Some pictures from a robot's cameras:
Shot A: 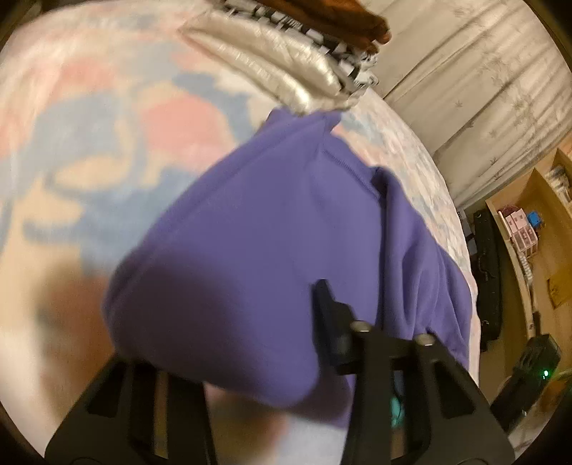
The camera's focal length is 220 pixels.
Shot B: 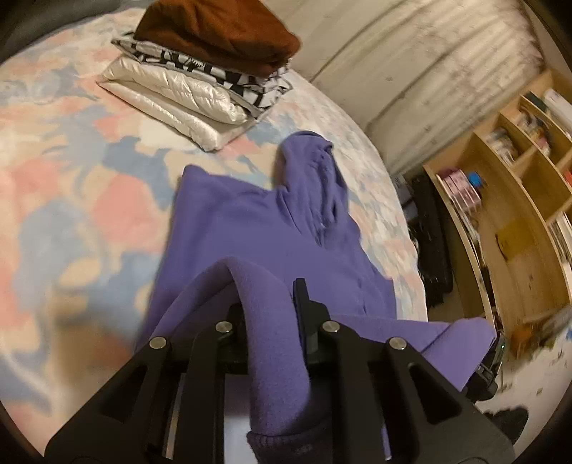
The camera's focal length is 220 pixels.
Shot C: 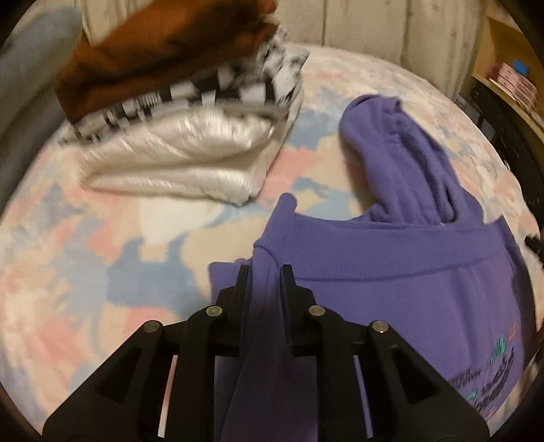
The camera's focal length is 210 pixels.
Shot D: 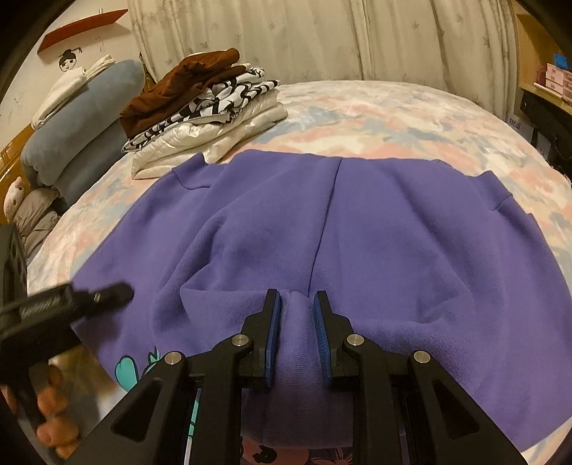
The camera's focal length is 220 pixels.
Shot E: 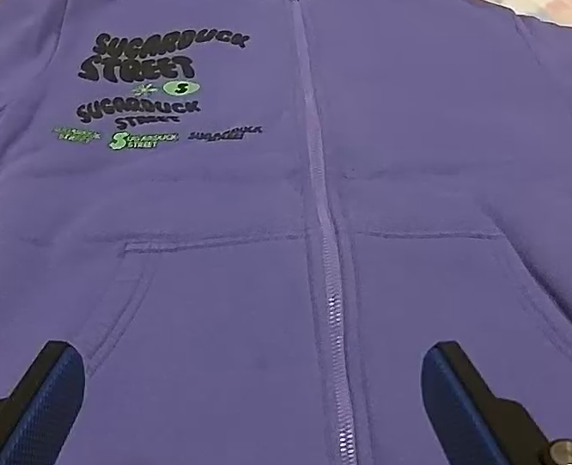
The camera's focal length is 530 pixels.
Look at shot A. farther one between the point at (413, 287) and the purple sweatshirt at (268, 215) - the point at (413, 287)
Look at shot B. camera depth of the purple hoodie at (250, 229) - 28.6 centimeters
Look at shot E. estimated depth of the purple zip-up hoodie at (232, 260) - 28.9 centimeters
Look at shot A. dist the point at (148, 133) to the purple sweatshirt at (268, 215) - 10.4 centimeters
